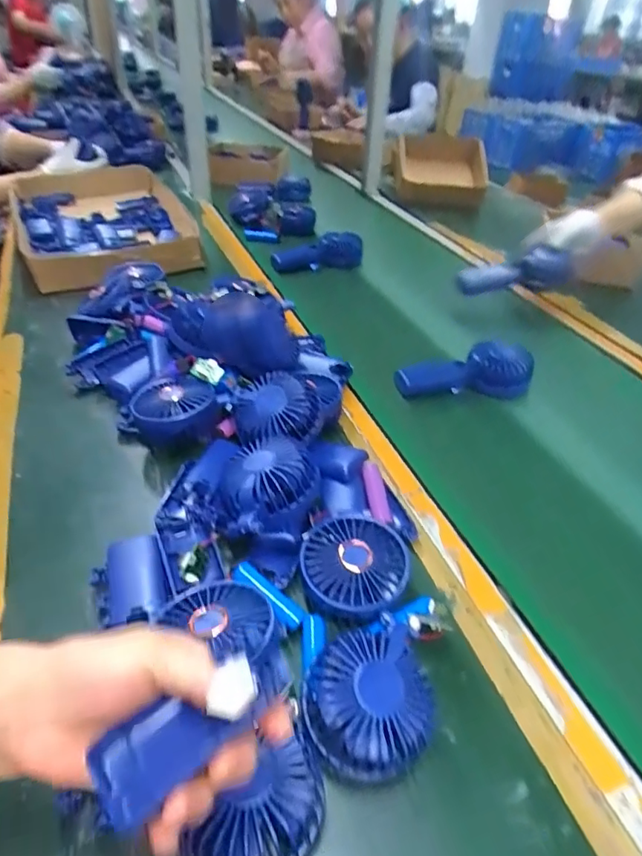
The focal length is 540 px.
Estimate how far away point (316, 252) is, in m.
0.964
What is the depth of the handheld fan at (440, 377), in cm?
69.4
